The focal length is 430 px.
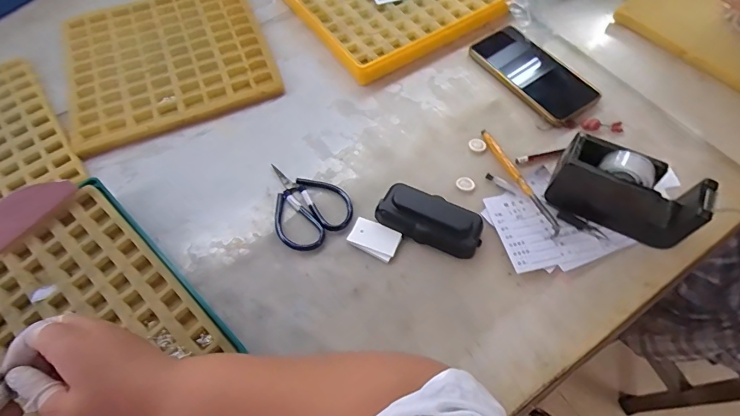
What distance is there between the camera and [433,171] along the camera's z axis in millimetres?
479

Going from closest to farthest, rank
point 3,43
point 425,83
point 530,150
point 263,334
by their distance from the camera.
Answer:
point 263,334
point 530,150
point 425,83
point 3,43

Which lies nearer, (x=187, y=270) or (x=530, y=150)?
(x=187, y=270)

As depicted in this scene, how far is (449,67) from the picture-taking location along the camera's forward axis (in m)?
0.562

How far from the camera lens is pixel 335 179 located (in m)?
0.486

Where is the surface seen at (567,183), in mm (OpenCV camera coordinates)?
(194, -24, 418)

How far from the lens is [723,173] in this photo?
0.473 metres

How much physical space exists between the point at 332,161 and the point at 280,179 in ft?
0.208

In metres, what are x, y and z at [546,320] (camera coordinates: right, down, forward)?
(0.165, 0.105, 0.397)

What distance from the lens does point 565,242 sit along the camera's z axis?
432 millimetres

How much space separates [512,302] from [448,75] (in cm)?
30.3

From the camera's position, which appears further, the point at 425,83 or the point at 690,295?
the point at 690,295

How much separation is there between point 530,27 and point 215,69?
0.424 metres

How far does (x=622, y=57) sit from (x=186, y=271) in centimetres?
62.3

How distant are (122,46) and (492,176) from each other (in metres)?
0.529

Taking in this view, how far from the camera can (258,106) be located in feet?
1.773

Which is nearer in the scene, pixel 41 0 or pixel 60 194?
pixel 60 194

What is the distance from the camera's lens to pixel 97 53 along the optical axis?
57.2 centimetres

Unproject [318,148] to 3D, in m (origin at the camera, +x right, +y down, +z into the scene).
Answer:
(-0.060, -0.071, 0.503)

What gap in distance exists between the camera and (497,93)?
21.13 inches

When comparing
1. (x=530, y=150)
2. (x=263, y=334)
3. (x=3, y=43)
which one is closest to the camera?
(x=263, y=334)

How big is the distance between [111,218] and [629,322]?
52.1 cm

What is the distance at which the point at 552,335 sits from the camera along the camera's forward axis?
0.389 metres
